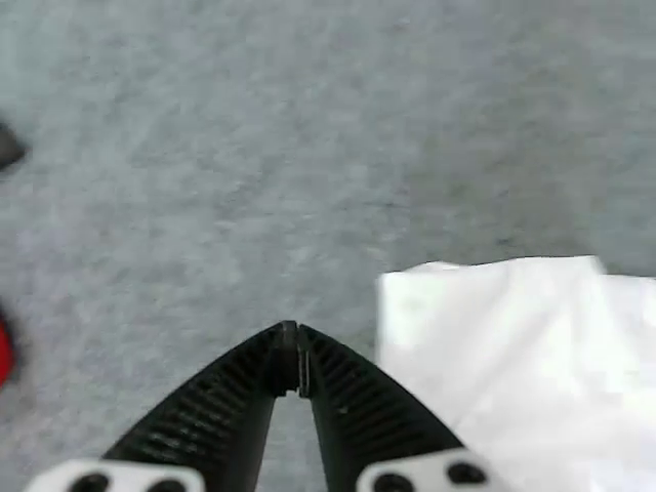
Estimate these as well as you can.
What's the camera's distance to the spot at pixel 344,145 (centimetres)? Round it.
24 cm
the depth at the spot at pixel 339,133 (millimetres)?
237 mm
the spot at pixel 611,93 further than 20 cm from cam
yes
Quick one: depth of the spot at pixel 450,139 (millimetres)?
243 mm
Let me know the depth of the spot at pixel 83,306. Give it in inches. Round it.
9 in
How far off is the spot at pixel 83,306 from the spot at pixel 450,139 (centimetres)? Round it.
20 cm
